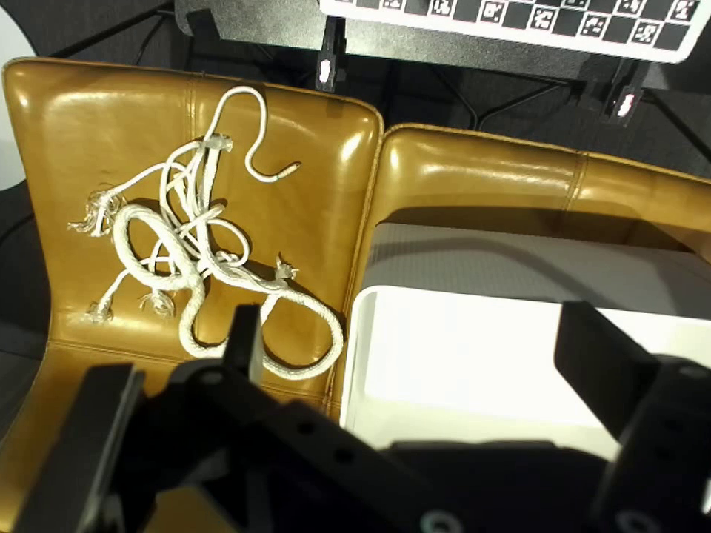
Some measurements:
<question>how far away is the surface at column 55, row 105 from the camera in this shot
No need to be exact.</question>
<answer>62 centimeters</answer>
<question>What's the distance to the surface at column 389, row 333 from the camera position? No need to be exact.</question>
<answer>70 centimeters</answer>
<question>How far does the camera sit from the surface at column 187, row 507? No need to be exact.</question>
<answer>64 centimeters</answer>
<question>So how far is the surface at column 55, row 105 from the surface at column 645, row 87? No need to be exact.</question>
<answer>63 centimeters</answer>
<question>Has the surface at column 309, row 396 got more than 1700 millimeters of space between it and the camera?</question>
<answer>no</answer>
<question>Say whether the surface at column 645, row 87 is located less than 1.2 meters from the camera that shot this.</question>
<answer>yes</answer>
